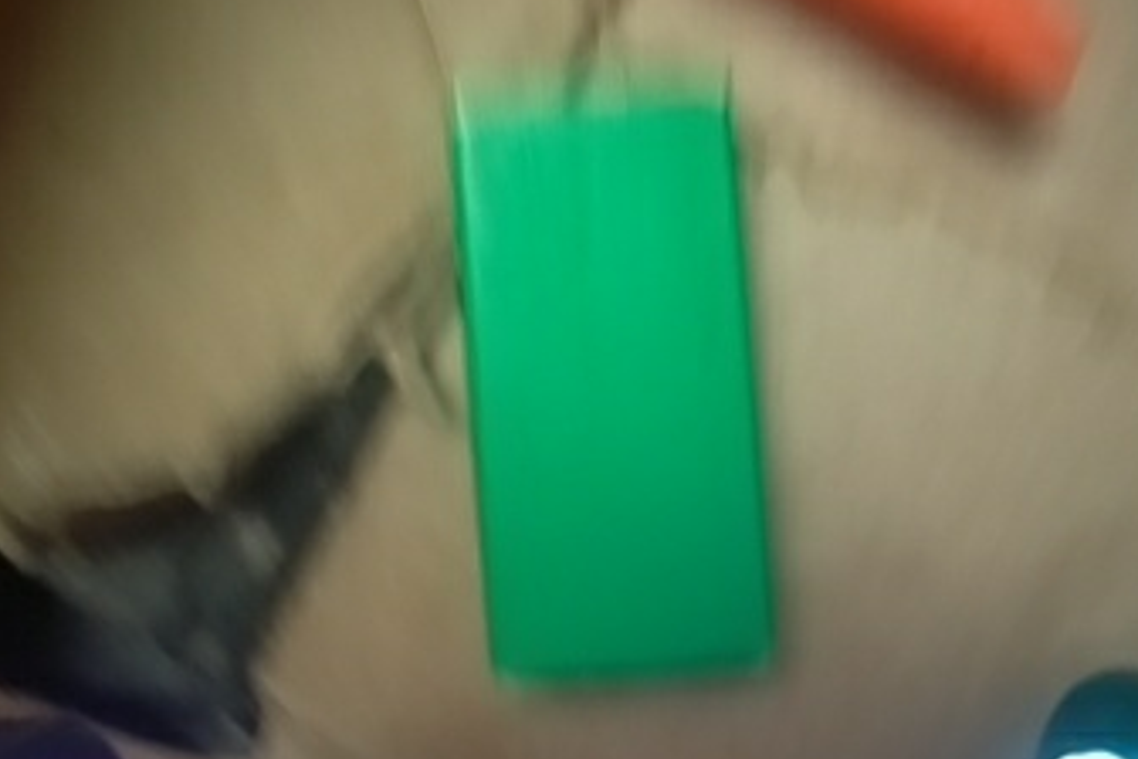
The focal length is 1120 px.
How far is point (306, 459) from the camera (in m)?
0.138
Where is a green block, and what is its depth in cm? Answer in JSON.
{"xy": [601, 225], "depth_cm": 11.8}
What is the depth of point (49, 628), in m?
0.143
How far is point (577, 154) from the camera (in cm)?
11.8
